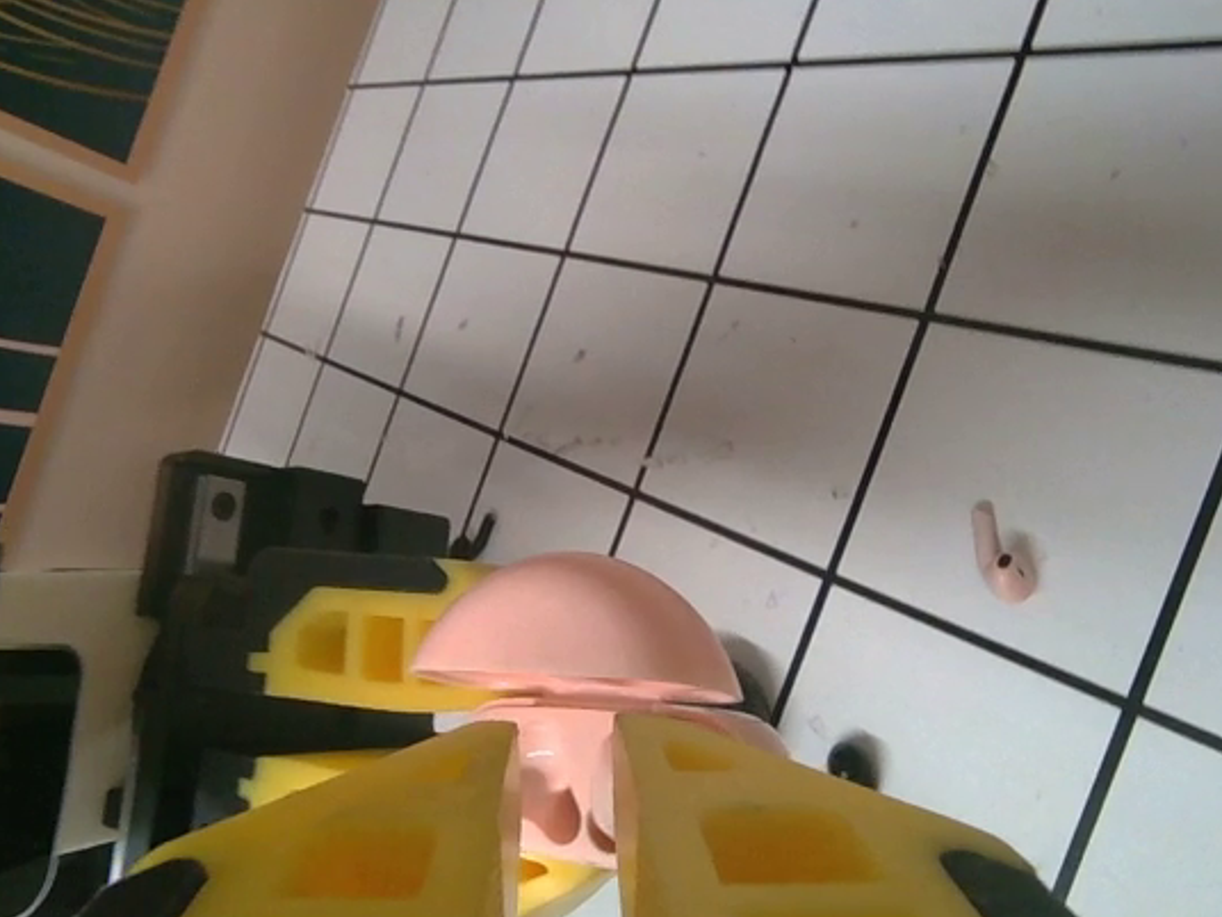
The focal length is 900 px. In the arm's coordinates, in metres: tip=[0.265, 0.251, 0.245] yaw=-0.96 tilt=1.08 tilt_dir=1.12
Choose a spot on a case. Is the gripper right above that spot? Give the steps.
Case: pixel (582, 639)
Going straight down, the gripper lands at: (1130, 794)
Gap right in the image ≈ -0.006 m
Gap up in the image ≈ 0.014 m
Image right, in the arm's axes = (cos(yaw), sin(yaw)) = (cos(-0.96), sin(-0.96)) = (0.574, -0.819)
Image up, in the arm's axes = (-sin(yaw), cos(yaw)) = (0.819, 0.574)
Move = gap right × image right + gap up × image up = -0.006 × (0.574, -0.819) + 0.014 × (0.819, 0.574) = (0.008, 0.013) m
Goal = tip + move = (0.265, 0.251) + (0.008, 0.013) = (0.273, 0.264) m
Length of the move = √(0.008² + 0.013²) = 0.015 m
Lined up (within 0.02 m)? 0.015 < 0.02, so yes
